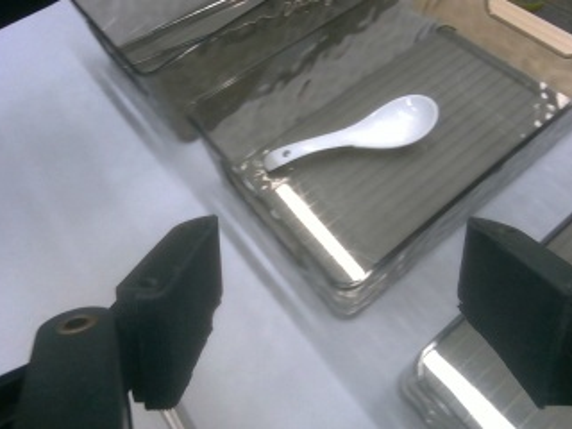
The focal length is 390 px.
**Which of the spot at pixel 172,299 and the spot at pixel 154,95 is the camera farther from?**
It's the spot at pixel 154,95.

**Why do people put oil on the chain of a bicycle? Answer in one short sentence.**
Oil reduces friction and wear and helps keep the chain from rusting.

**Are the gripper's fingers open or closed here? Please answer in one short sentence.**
The gripper is open, with its two dark fingers held well apart.

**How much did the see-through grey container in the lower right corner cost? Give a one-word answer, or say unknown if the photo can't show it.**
Unknown

**Is the spot at pixel 462,235 more remote from the camera than the spot at pixel 210,163? (yes/no)**
no

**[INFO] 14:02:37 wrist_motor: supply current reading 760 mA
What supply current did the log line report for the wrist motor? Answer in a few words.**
760 mA

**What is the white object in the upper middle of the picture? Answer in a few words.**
A white spoon

